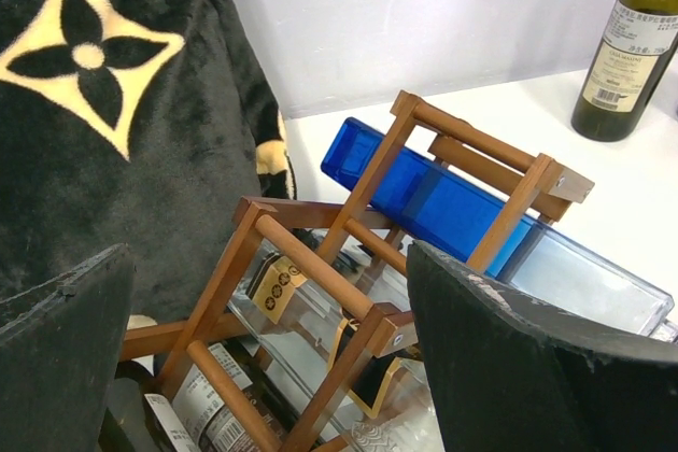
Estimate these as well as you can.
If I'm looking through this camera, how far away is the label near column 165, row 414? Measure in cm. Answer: 29 cm
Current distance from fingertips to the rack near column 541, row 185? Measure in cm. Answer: 23 cm
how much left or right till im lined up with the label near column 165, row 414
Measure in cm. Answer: Left: 7 cm
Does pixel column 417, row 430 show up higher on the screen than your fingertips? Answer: No
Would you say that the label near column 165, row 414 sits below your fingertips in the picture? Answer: Yes
